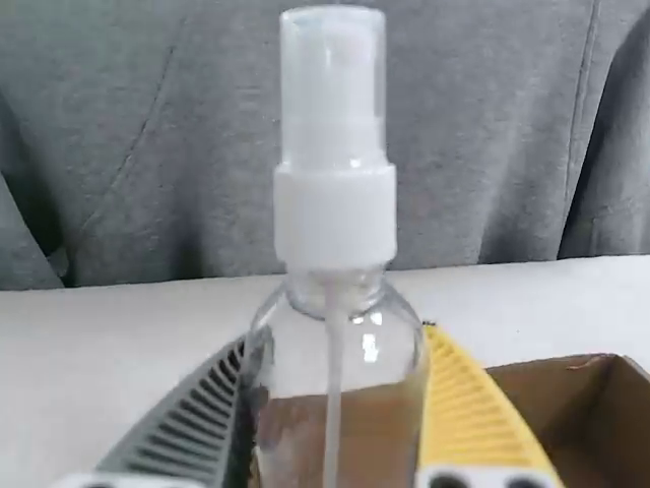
Compute the depth of the spot at x=73, y=306 in camera coordinates. Around 273mm.
Compute the depth of the spot at x=71, y=301 in camera coordinates. Around 277mm.
Compute the depth of the spot at x=68, y=426 in camera coordinates. Around 203mm.
